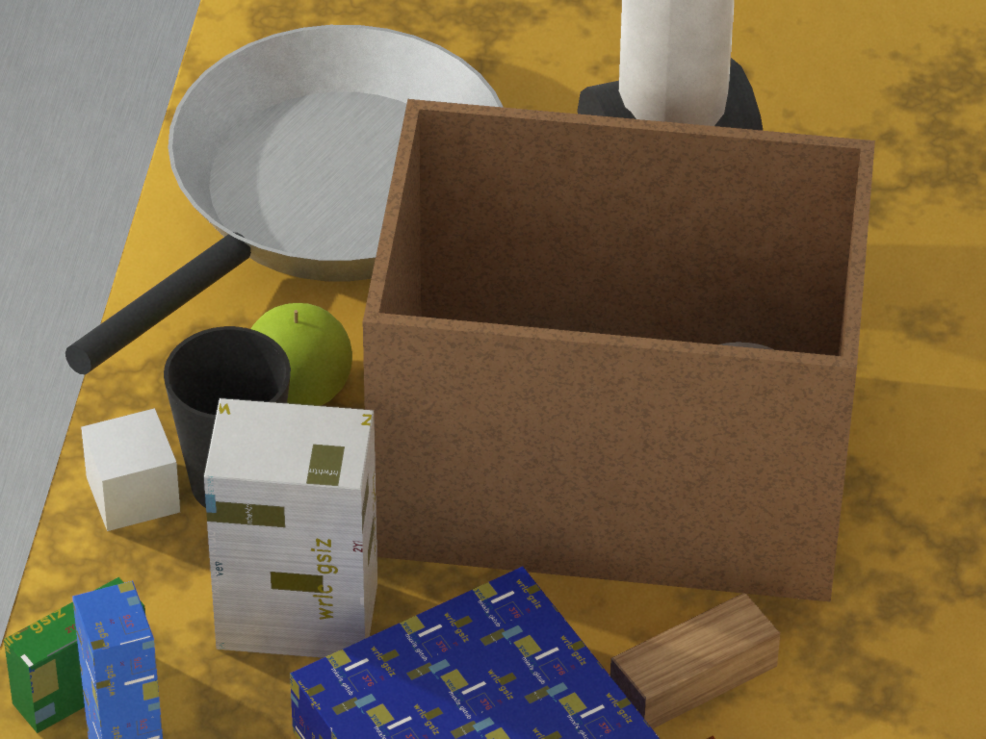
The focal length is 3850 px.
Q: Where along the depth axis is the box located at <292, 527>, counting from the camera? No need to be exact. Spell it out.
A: two hundred thirty-five centimetres
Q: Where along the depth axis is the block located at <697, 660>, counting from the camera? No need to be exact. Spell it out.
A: two hundred forty centimetres
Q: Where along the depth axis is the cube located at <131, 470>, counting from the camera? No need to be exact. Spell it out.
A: two hundred forty-eight centimetres
